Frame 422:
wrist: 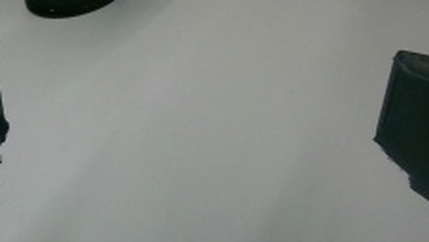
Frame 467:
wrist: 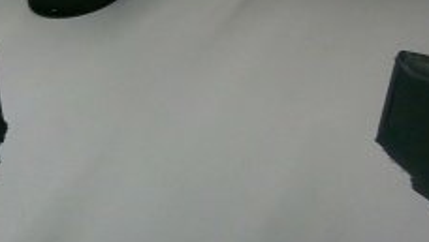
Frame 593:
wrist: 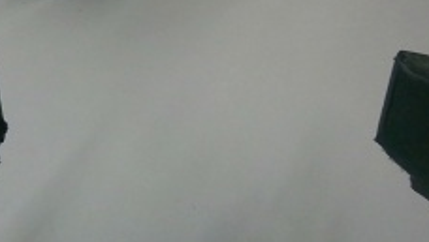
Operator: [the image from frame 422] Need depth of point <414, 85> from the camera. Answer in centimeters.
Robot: 8.6 centimeters
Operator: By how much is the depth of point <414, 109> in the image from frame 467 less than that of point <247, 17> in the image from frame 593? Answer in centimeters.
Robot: 14.8 centimeters
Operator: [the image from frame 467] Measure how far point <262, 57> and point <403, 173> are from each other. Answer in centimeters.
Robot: 9.4 centimeters
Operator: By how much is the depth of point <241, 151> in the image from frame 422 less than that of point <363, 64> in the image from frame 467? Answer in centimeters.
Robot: 3.7 centimeters
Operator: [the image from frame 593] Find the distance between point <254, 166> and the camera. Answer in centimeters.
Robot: 16.5 centimeters
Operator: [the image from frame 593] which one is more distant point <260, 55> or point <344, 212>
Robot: point <260, 55>
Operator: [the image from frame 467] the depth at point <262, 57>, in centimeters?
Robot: 23.2 centimeters
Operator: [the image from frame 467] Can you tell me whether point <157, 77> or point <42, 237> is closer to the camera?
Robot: point <42, 237>
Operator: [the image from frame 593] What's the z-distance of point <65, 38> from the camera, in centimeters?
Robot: 23.0 centimeters
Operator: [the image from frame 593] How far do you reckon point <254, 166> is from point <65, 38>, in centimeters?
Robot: 14.0 centimeters
